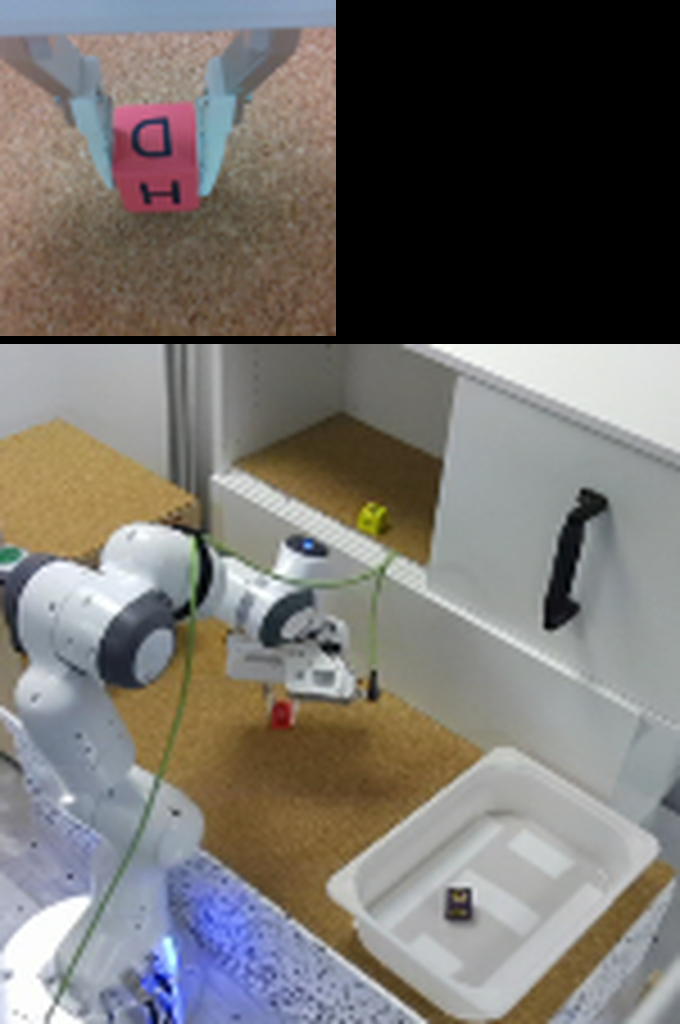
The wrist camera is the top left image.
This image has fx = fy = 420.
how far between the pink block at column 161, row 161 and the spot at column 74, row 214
6.0 cm
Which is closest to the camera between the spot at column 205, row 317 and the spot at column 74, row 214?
the spot at column 205, row 317
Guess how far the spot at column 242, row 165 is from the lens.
20.3 cm
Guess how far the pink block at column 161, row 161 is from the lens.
16.4 cm
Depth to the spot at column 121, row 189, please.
17.9 cm
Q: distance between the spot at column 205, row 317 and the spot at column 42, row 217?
8.8 cm
